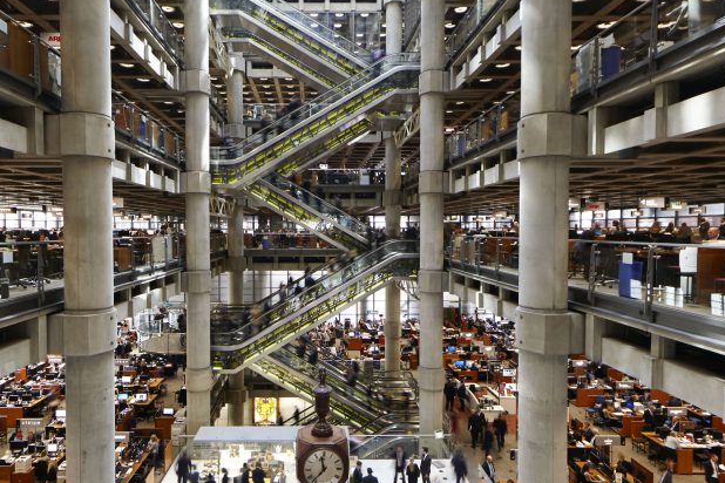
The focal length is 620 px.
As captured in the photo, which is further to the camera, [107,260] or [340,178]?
[340,178]

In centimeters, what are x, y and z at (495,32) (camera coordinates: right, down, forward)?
(311, -494, 1524)

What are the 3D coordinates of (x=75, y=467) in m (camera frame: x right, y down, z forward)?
(-4.51, 3.55, 9.22)

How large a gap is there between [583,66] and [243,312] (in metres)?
14.0

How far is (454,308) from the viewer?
1774 inches

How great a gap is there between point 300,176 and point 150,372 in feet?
52.4

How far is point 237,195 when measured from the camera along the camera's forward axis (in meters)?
22.4

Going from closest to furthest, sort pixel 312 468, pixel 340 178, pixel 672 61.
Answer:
pixel 312 468
pixel 672 61
pixel 340 178

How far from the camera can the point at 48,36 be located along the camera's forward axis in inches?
579

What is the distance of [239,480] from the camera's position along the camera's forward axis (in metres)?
14.3

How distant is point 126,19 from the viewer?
13.6 meters

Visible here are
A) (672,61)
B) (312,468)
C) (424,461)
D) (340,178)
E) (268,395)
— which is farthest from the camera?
(340,178)

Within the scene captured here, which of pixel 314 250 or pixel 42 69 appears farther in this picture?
pixel 314 250

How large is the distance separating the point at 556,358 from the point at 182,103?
16.4 meters

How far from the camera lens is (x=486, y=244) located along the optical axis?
16148 mm

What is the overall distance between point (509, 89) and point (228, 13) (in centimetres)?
991

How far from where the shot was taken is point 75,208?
9.19 meters

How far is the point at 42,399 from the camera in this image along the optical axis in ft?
74.8

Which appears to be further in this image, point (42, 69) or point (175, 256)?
point (175, 256)

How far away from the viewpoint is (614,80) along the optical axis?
372 inches

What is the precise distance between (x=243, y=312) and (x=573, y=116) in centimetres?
1380

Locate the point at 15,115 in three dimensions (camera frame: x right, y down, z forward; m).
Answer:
(-5.27, -1.91, 9.14)

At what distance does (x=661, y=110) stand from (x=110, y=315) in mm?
8471
